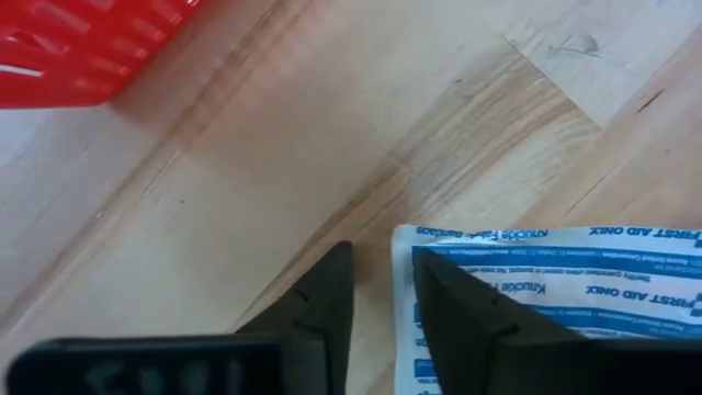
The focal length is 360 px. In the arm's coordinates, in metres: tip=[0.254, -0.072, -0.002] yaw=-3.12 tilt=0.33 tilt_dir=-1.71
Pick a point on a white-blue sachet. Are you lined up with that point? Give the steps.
White-blue sachet: pixel (559, 285)
Spot straight below the gripper: (386, 262)
Offset right in the image ≈ 0.050 m
Offset up in the image ≈ -0.006 m
Image right, in the arm's axes = (cos(yaw), sin(yaw)) = (cos(-3.12), sin(-3.12)) = (-1.000, -0.022)
Image up, in the arm's axes = (-sin(yaw), cos(yaw)) = (0.022, -1.000)
Move = offset right × image right + offset up × image up = 0.050 × (-1.000, -0.022) + (-0.006) × (0.022, -1.000) = (-0.050, 0.005) m
Target = tip + move = (0.254, -0.072) + (-0.050, 0.005) = (0.204, -0.067) m
Distance to move = √((-0.050)² + 0.005²) = 0.050 m
Lined up (within 0.02 m)? 0.050 ≥ 0.02, so no
